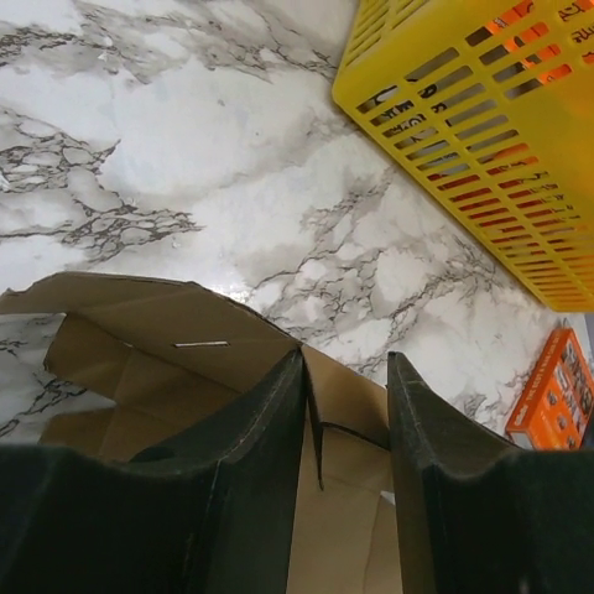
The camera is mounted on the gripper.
(1) The basket seen at (582, 130) stays where it is. Does the box seen at (552, 413) need to move up or down in the image to get there?
Solution: up
(2) Hey, the gripper's getting a bit close to the box seen at (552, 413) — which way should it scoot sideways to line up?
Solution: right
(3) Is the basket seen at (582, 130) at a larger or smaller distance from the camera than the box seen at (552, 413)? Say farther or closer.
Solution: closer
